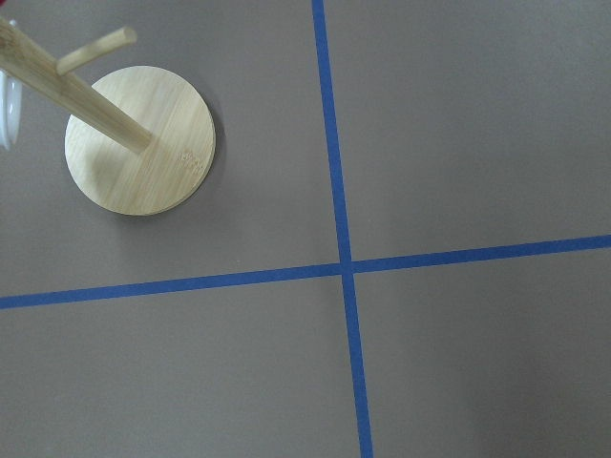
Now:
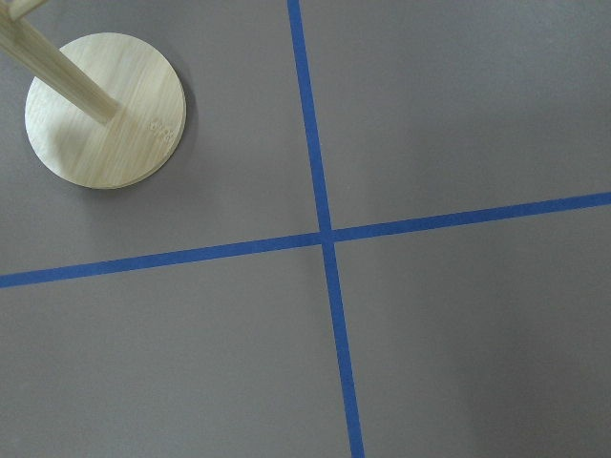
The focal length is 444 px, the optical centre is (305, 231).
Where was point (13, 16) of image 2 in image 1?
[60, 72]
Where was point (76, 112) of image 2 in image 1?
[112, 143]
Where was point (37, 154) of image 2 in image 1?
[75, 180]
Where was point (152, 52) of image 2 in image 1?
[184, 86]
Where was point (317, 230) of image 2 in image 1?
[337, 261]
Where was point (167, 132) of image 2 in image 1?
[197, 163]
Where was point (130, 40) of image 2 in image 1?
[164, 73]
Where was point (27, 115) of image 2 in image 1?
[66, 144]
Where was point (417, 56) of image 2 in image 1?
[442, 92]
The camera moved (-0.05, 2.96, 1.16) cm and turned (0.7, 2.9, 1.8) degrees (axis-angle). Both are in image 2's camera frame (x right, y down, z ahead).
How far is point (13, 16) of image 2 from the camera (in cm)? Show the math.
Match in image 1: (60, 72)
Lens distortion: small
With the camera's turn undone = (60, 72) rotated by (-0.7, -2.9, -1.8) degrees = (26, 82)
Disparity in y = 82 − 16 = 66 px
Pixels from centre = 82 − 231 = -149 px
Depth = (focal length × move down − pixels from centre × move ahead) ÷ disparity = (444 × 2.96 − (-149) × 1.16) ÷ 66 = (1314.24 − (-172.84)) ÷ 66 = 1487.08 ÷ 66 = 22.5 cm
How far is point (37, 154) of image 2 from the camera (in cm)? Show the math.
Match in image 1: (75, 180)
Lens distortion: small
With the camera's turn undone = (75, 180) rotated by (-0.7, -2.9, -1.8) degrees = (45, 192)
Disparity in y = 192 − 154 = 38 px
Pixels from centre = 192 − 231 = -39 px
Depth = (focal length × move down − pixels from centre × move ahead) ÷ disparity = (444 × 2.96 − (-39) × 1.16) ÷ 38 = (1314.24 − (-45.24)) ÷ 38 = 1359.48 ÷ 38 = 35.8 cm
